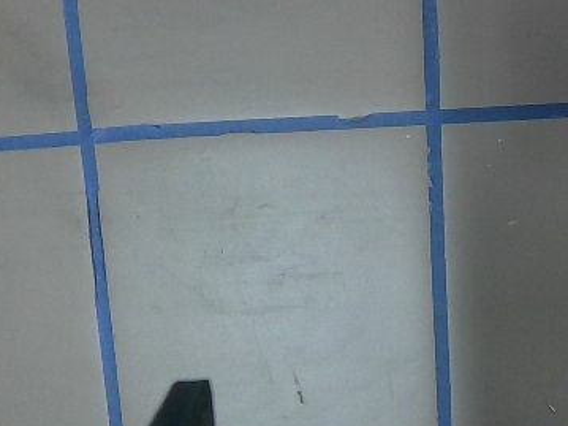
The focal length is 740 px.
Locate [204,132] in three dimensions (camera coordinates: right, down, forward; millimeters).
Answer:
(-53, -55, 513)

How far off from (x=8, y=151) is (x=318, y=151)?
0.709ft

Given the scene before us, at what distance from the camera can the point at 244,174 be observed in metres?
0.513

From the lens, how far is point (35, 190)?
54.2 centimetres

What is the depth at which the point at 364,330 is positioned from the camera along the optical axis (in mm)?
515

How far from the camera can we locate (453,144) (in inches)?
19.02

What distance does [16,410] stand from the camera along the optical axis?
0.572 meters

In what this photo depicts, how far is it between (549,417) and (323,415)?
160 millimetres

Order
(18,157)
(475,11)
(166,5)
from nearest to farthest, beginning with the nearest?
(475,11), (166,5), (18,157)

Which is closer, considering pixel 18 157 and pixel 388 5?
pixel 388 5

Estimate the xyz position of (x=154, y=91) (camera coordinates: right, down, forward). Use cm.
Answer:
(-8.6, -8.2, 51.5)

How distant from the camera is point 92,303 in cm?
54.8

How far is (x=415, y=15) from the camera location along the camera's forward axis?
0.475 m

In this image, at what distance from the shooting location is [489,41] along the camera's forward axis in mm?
469

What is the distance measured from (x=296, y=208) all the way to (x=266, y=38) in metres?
0.115

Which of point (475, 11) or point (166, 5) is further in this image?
point (166, 5)

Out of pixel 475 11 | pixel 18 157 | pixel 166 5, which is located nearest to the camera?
pixel 475 11

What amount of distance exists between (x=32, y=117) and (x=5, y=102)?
21 millimetres

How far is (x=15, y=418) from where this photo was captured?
574mm

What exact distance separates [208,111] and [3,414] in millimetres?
273

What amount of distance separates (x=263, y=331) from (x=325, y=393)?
0.062 metres

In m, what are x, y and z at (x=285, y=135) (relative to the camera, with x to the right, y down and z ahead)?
(0.001, -0.052, 0.503)

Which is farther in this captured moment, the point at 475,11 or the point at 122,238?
the point at 122,238
